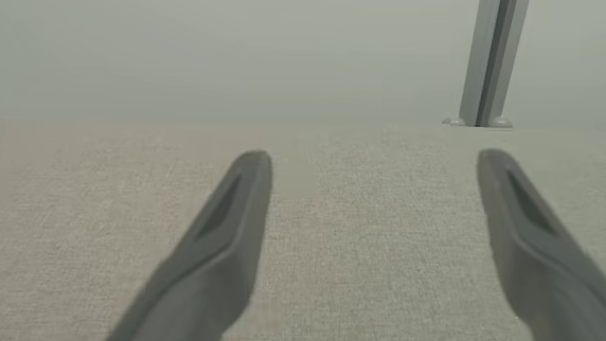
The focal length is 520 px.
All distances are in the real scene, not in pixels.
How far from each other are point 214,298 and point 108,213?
11.04 inches

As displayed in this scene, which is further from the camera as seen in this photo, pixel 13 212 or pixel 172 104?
pixel 172 104

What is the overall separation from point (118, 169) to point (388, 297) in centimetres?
21.6

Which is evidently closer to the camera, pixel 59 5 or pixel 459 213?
pixel 459 213

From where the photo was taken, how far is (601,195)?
1.148ft

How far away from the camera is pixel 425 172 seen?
1.247 ft

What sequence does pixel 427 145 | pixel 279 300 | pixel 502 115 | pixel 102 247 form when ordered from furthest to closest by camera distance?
pixel 502 115 > pixel 427 145 > pixel 102 247 > pixel 279 300

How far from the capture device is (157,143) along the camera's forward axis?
0.420 m

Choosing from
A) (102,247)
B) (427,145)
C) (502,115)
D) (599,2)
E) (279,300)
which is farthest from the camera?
(502,115)

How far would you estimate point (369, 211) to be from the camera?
13.11 inches

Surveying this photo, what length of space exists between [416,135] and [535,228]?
0.373m

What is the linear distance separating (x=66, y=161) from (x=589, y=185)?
1.248 ft

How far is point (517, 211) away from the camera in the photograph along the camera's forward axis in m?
0.084

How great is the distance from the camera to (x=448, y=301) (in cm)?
26.5

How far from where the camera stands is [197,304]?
0.234 feet

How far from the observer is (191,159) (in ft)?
1.303

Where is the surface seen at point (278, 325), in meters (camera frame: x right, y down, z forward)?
(-0.010, 0.073, 0.256)

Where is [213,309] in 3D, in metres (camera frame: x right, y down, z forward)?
(-0.012, 0.019, 0.076)

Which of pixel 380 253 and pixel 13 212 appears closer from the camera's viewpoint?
pixel 380 253

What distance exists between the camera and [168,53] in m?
0.733

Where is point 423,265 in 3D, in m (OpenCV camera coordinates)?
(0.068, 0.053, 0.287)

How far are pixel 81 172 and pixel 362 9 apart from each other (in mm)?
443

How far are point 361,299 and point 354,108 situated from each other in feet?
1.731
